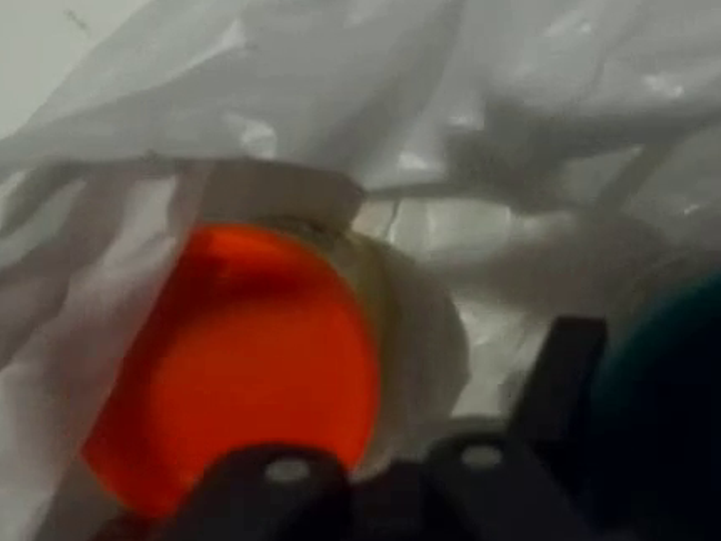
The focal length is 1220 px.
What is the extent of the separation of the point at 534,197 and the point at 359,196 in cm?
3.4

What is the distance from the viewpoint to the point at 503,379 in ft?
0.465

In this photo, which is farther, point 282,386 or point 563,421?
point 282,386

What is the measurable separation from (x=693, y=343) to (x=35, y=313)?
94mm

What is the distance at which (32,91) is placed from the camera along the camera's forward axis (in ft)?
0.829

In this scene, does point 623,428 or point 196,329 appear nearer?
point 623,428

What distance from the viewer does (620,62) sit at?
0.153 meters

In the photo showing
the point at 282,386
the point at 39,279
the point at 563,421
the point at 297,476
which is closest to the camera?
the point at 297,476

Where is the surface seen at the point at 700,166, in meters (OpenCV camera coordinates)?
(0.064, -0.020, 0.225)

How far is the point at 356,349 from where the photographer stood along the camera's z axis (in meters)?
0.194

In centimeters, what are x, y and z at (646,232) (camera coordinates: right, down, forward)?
(5.5, -0.7, 23.1)

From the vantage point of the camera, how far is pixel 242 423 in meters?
0.202

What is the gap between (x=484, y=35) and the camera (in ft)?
0.512

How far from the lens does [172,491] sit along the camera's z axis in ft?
0.676

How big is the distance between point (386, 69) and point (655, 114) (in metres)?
0.035

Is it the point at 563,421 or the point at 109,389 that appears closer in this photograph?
the point at 563,421

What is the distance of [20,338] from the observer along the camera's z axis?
185 mm

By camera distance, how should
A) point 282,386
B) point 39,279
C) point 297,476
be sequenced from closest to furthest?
point 297,476 < point 39,279 < point 282,386

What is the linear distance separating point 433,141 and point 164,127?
33mm

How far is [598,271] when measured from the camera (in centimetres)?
23.5

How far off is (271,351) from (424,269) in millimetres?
52

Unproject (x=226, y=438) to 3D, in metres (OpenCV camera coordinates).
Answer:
(-0.021, 0.027, 0.203)
